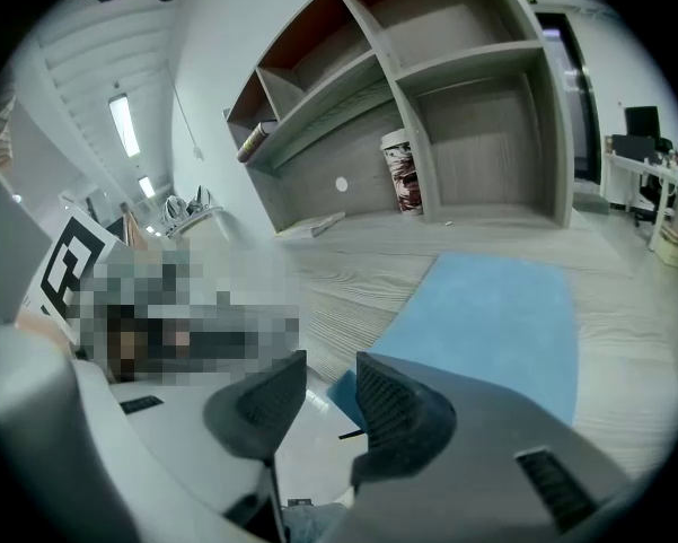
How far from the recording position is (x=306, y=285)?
270 millimetres

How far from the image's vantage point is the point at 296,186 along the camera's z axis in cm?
65.5

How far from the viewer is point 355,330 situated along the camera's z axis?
0.162 m

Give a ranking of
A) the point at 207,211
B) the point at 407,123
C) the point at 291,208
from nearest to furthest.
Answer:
the point at 407,123 < the point at 291,208 < the point at 207,211

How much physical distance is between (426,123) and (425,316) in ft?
1.346

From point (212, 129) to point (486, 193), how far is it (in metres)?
1.416

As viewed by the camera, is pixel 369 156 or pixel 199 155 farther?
pixel 199 155

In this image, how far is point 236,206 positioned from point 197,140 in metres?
0.712

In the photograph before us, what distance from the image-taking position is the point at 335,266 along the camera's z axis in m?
0.286

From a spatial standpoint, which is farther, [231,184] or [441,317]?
[231,184]

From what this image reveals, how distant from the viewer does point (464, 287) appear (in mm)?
150

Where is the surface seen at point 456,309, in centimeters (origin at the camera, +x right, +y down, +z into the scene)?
(10.5, 3.4, 13.4)

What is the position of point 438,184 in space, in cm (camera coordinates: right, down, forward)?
(23.6, -20.5, 34.6)

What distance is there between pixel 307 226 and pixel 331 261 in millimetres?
315

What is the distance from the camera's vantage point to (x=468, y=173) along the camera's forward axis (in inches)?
11.67

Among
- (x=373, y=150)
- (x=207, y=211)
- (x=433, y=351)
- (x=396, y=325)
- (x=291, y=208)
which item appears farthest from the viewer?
(x=207, y=211)

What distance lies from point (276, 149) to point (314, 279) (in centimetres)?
55.9

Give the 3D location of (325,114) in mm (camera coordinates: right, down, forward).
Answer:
(-35, -438, 374)

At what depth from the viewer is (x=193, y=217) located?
0.879m

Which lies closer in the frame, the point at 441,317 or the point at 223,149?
the point at 441,317

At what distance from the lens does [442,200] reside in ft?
1.206

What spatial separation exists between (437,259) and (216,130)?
52.49 inches

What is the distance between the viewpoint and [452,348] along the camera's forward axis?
0.372 feet
